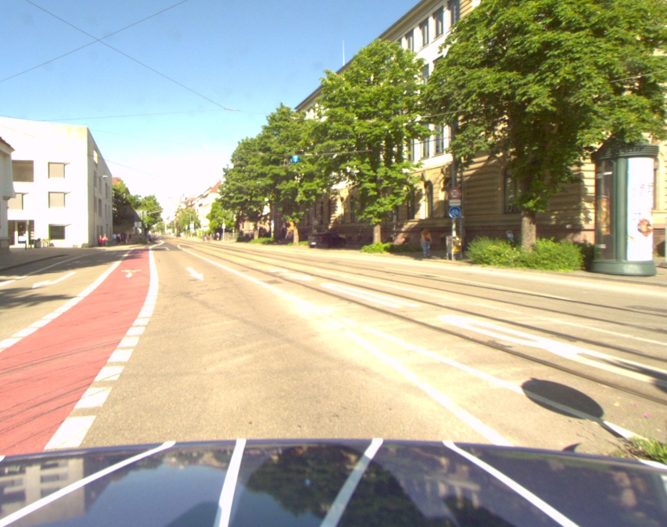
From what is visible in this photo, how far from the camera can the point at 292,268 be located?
711 inches

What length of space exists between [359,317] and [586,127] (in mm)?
11950

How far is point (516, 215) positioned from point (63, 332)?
1005 inches

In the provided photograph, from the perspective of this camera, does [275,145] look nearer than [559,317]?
No

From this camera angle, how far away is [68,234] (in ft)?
130

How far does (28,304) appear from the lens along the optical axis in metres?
8.76

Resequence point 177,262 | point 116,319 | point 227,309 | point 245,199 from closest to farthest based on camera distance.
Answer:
point 116,319 → point 227,309 → point 177,262 → point 245,199

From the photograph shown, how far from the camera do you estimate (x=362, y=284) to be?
42.6ft

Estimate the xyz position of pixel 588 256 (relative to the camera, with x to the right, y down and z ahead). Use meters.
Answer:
(9.27, -0.37, 18.07)

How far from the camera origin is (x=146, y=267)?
18.2 m

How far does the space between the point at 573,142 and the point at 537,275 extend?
17.6ft

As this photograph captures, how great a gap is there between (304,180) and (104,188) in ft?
108

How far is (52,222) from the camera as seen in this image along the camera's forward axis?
126 ft

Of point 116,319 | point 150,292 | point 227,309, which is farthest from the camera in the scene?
point 150,292

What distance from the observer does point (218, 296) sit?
10.4 meters

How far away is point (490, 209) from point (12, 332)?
89.2ft

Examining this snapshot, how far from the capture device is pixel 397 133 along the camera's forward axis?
1037 inches

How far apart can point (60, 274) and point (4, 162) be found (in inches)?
703

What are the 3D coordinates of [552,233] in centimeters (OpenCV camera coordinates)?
(1107, -170, 2466)

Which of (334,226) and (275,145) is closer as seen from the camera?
(275,145)

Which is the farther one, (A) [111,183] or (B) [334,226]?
(A) [111,183]

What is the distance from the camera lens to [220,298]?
10.1 meters

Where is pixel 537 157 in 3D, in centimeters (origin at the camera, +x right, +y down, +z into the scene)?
(791, -436, 1853)
